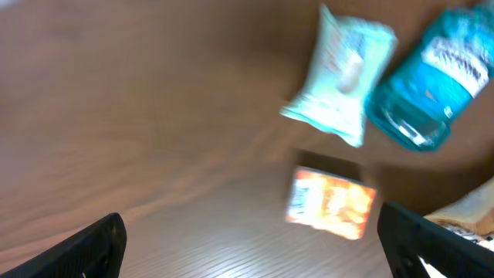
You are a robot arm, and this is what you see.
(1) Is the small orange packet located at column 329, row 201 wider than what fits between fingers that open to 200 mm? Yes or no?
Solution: No
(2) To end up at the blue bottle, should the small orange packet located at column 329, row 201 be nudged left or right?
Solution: Right
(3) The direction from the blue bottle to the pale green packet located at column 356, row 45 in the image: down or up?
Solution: Up
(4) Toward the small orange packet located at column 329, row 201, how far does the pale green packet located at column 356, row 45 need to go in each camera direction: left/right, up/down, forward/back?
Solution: Left by 28 mm; down by 158 mm; back by 3 mm
